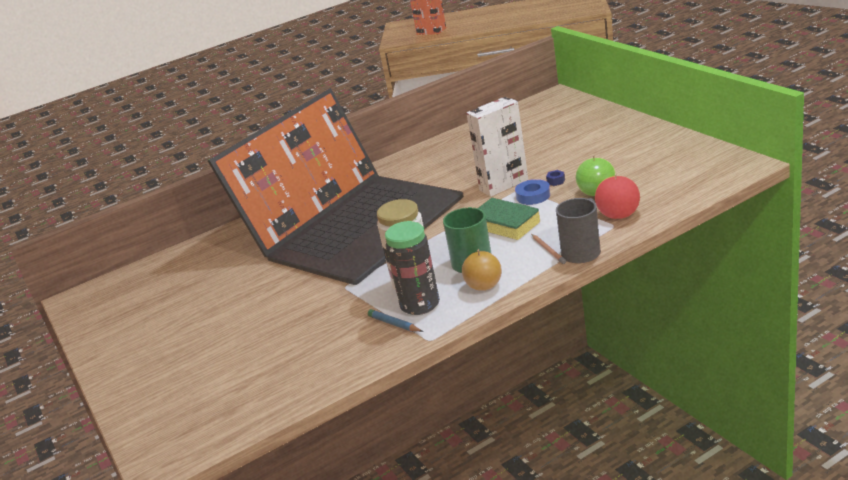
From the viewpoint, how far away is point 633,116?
1.95 m

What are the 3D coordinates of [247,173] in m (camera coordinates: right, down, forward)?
(-0.324, -0.122, 1.687)

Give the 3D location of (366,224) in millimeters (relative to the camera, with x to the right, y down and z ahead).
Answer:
(-108, -29, 1721)

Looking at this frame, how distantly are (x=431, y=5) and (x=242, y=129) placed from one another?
1521mm

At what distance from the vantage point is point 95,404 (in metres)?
1.41

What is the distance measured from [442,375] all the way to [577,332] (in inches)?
17.23

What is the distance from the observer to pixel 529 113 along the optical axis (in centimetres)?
206.4

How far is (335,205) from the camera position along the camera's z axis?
1.81m

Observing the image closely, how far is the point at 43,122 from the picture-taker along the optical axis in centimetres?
512.0

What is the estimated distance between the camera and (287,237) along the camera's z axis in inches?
67.85

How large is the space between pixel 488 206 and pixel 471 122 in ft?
0.54

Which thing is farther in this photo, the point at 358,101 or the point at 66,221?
the point at 358,101

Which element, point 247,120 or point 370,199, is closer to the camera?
point 370,199

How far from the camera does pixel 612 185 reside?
5.149 feet

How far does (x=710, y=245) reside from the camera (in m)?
1.94

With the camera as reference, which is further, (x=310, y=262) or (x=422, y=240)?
(x=310, y=262)

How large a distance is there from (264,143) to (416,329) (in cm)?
53.0

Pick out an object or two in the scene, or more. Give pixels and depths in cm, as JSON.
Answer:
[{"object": "mug", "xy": [465, 237], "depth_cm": 150.0}, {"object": "sponge", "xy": [509, 218], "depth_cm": 161.2}]
